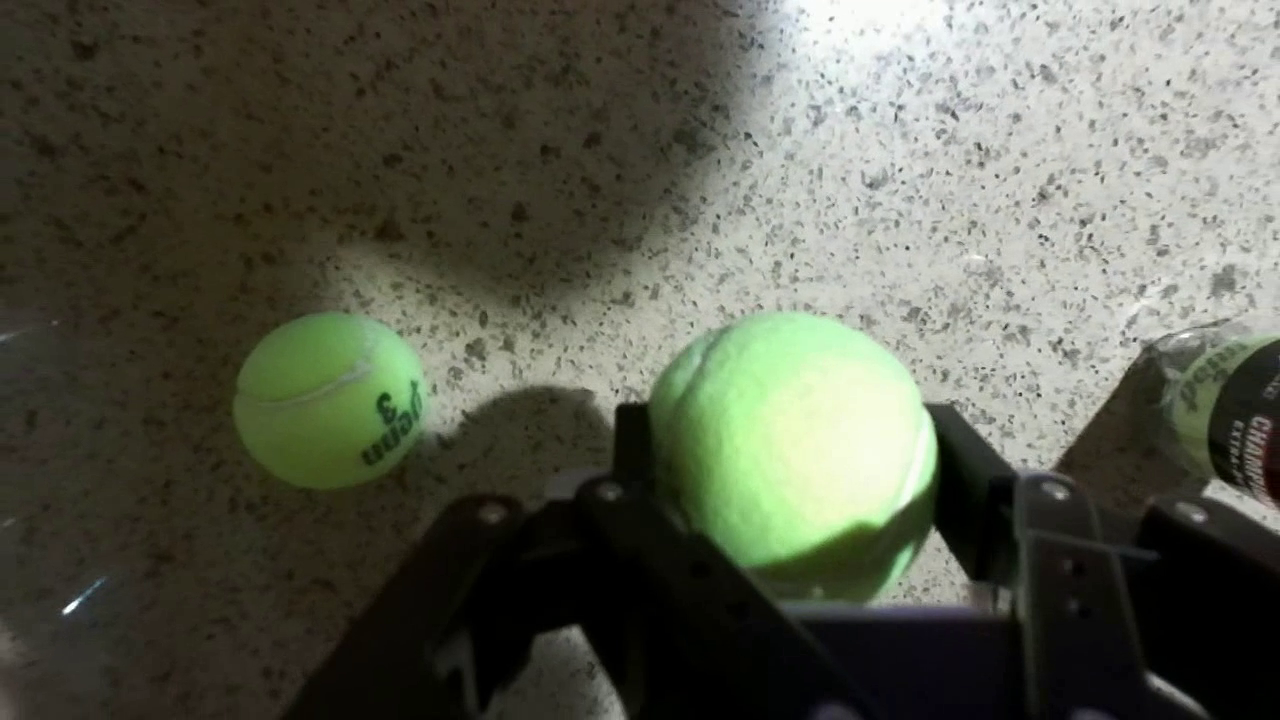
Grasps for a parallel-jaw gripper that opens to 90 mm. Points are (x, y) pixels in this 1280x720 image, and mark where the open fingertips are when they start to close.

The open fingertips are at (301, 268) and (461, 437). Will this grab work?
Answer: No

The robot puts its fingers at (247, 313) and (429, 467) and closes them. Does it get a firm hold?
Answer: Yes

